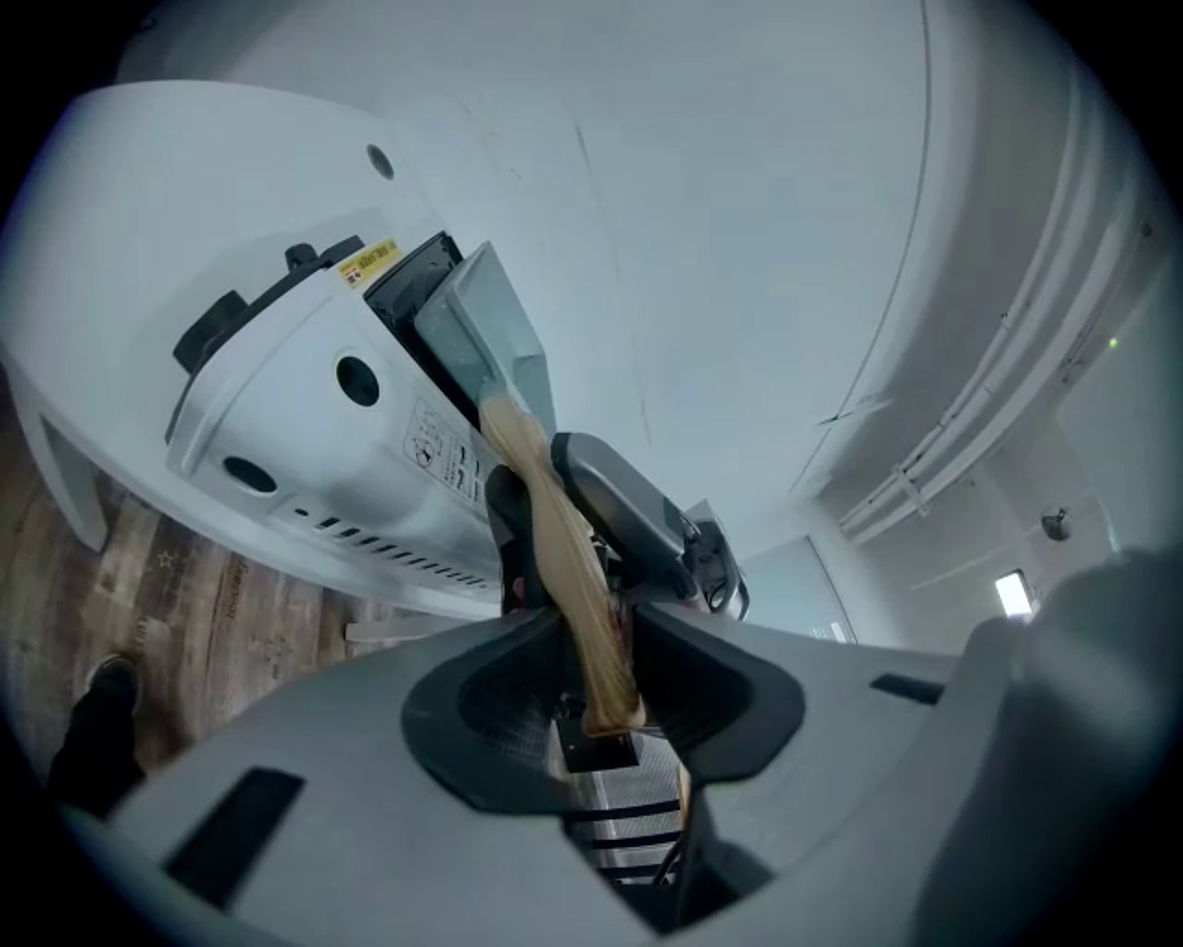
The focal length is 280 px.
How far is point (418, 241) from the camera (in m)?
0.167
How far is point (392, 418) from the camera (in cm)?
11.0
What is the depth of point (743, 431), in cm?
112.8
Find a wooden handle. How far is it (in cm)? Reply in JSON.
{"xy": [568, 566], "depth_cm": 9.8}
